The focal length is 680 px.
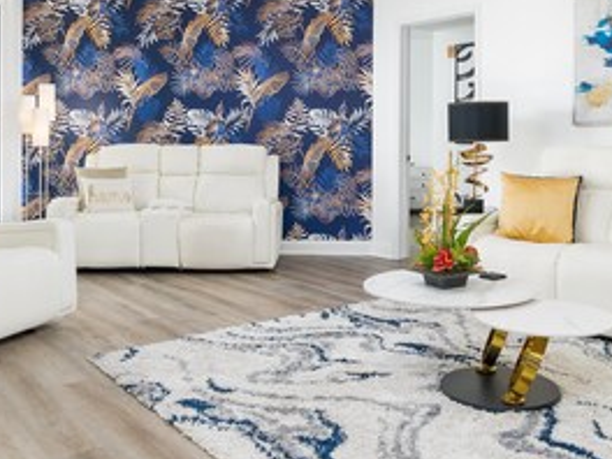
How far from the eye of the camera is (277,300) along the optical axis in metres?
4.62

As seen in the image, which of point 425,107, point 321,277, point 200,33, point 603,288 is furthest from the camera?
point 425,107

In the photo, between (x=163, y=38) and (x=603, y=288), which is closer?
(x=603, y=288)

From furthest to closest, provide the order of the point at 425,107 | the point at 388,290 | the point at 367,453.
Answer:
the point at 425,107 → the point at 388,290 → the point at 367,453

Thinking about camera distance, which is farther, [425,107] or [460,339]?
[425,107]

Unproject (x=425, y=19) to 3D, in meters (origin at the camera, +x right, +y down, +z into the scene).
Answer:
(1.05, -1.84, 5.69)

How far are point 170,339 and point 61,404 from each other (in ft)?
2.92

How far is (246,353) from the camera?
3473 millimetres

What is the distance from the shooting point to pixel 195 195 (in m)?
6.05

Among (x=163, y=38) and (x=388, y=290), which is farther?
(x=163, y=38)

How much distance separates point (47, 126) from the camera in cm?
615

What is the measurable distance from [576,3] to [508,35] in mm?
611

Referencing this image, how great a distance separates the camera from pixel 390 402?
111 inches

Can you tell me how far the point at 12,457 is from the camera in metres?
2.45

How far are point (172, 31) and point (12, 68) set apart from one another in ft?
5.12

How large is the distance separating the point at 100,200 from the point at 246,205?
1.20 m

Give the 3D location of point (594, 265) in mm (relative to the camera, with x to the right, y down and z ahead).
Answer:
(1533, 179, 3563)

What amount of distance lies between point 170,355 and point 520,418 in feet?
5.50

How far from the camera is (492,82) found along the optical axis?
517 cm

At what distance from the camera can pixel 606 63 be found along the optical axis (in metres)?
4.37

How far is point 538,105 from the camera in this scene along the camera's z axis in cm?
486

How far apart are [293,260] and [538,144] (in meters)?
2.37

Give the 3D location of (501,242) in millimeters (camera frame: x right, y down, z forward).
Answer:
(1187, 63, 4066)
